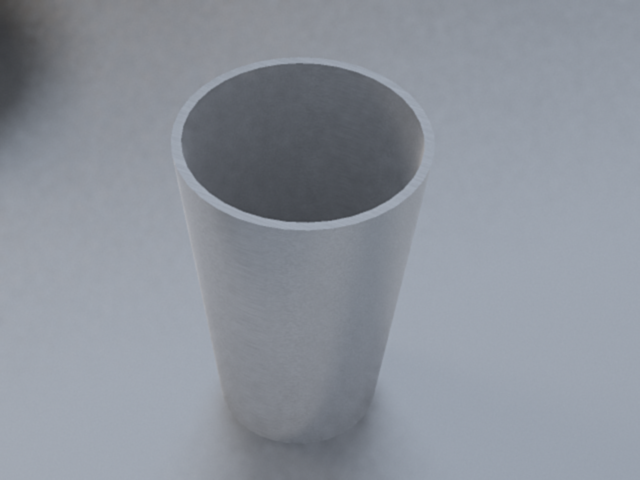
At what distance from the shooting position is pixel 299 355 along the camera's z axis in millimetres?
424

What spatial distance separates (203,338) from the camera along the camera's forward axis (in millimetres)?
498

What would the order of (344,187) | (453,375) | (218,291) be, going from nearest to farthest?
(218,291)
(344,187)
(453,375)

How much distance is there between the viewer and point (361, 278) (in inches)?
15.81

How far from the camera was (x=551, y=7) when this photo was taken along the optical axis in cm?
64.9

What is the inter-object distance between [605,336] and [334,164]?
0.13 metres

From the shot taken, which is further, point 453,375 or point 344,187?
point 453,375

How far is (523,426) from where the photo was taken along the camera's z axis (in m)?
0.47

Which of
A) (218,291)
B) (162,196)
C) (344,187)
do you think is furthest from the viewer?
(162,196)

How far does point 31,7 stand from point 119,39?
0.05 m

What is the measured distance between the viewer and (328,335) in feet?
1.37

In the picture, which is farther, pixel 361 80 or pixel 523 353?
pixel 523 353

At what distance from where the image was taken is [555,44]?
0.63 m

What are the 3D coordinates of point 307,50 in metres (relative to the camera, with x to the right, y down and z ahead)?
(-0.006, -0.086, 0.621)

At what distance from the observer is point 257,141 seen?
1.458 ft

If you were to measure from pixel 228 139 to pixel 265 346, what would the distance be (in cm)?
6.7

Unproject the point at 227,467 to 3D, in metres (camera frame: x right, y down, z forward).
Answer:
(-0.031, 0.076, 0.458)

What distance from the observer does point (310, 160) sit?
17.85 inches

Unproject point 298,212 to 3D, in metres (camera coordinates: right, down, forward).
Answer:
(-0.007, -0.009, 0.467)

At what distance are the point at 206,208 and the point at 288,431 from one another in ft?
0.34

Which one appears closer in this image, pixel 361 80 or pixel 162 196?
pixel 361 80

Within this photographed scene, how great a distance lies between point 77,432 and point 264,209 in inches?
3.90

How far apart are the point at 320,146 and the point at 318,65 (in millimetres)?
31
